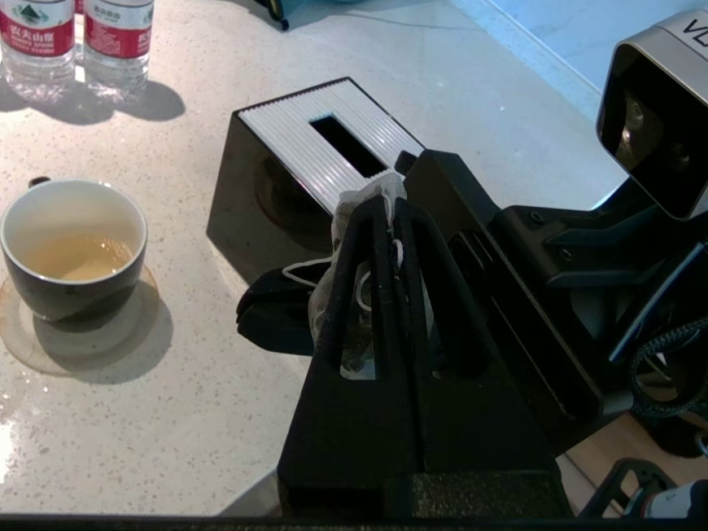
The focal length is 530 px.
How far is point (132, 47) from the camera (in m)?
0.519
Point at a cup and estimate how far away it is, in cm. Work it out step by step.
Pixel: (70, 210)
Endpoints: (68, 322), (75, 179)
Apparent size = sqrt((75 - 68)^2 + (322 - 179)^2) = 143 px
True size ≈ 10.4 cm
Distance from the camera = focal length * true size / apparent size = 530 * 10.4 / 143 = 38.5 cm
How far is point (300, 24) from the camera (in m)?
0.779
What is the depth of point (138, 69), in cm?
54.9
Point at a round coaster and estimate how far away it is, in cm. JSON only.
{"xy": [63, 353], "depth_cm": 40.5}
